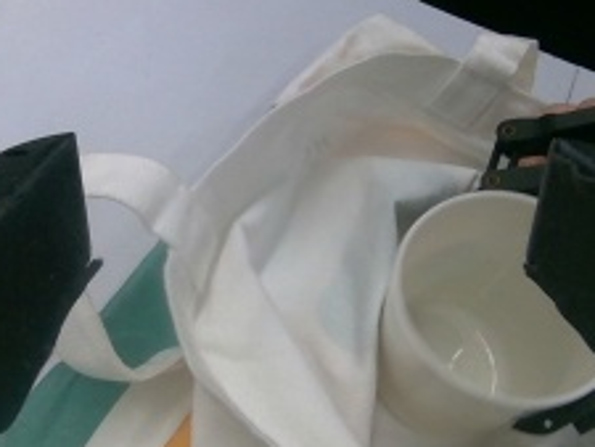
Question: I want to know how far the cup at <464, 302> is from the camera.
Answer: 257 millimetres

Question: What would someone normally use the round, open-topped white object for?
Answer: Holding drinks

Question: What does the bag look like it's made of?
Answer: Woven fabric, like cotton canvas

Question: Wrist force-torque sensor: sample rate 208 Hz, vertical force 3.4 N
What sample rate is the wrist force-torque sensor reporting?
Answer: 208 Hz

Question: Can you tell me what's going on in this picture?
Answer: A dark gripper is at a white cup beside an open white cloth tote bag lying on a pale surface.

